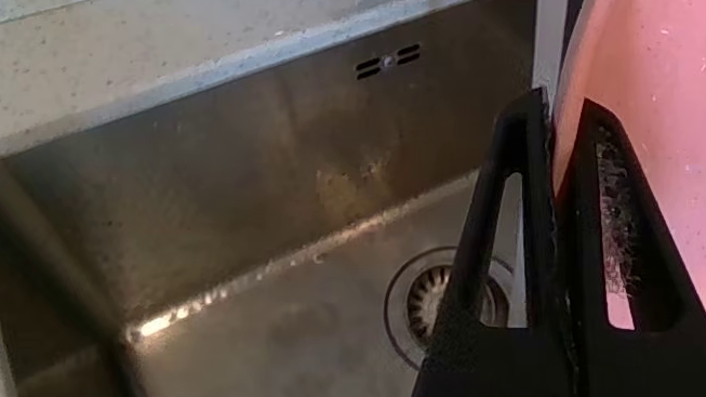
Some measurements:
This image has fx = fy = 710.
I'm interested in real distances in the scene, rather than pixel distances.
Prompt: distance between the spot at x=57, y=281 and the spot at x=400, y=248? Use a full sentence.
Response: The vector from the spot at x=57, y=281 to the spot at x=400, y=248 has a length of 24.5 centimeters.

Prompt: What's the distance from my viewpoint to the spot at x=684, y=71? Use a full sentence.
Response: In this image, the depth of the spot at x=684, y=71 is roughly 14.1 centimeters.

Prompt: I need to know: is the spot at x=253, y=183 over 110 centimeters from the camera? Write 1 for yes and 0 for no.
Response: 0

Prompt: I want to know how far the spot at x=187, y=225 is from the camera. Use a full sentence.
Response: Seen from the camera, the spot at x=187, y=225 lies at a depth of 50.4 centimeters.

Prompt: The spot at x=47, y=12 and the spot at x=400, y=248: which of them is farther from the lens? Use a full sentence.
Response: In terms of distance to the camera, between the spot at x=47, y=12 and the spot at x=400, y=248 the larger belongs to the spot at x=400, y=248.

Prompt: What's the depth of the spot at x=413, y=307 in this frame? Use a full sentence.
Response: The spot at x=413, y=307 lies at roughly 55.7 centimeters from the camera.

